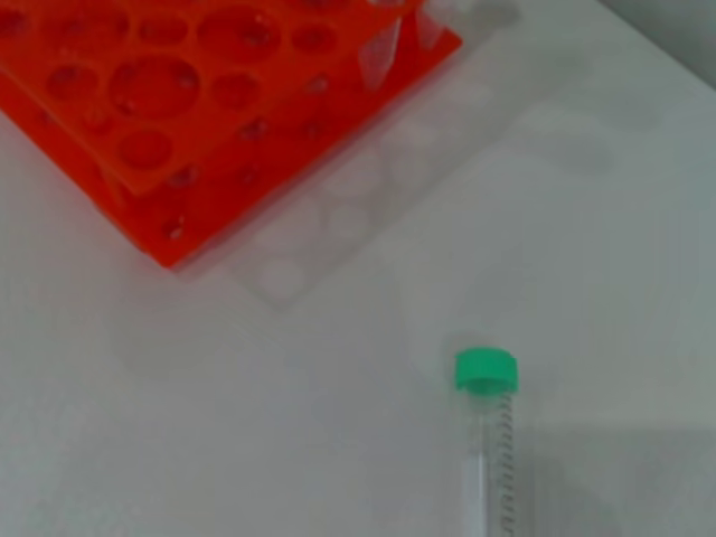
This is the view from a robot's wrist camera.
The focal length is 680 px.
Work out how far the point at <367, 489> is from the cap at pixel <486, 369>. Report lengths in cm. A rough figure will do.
6 centimetres

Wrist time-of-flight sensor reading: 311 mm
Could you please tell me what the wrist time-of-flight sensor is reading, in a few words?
It reads 311 mm

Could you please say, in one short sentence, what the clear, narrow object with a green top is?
It is a clear tube with a screw cap, like those used in a lab.

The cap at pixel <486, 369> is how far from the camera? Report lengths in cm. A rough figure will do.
26 centimetres

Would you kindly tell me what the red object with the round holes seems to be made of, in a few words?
Plastic, it seems

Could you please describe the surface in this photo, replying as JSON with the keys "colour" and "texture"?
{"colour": "pale grey or off-white", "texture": "smooth"}

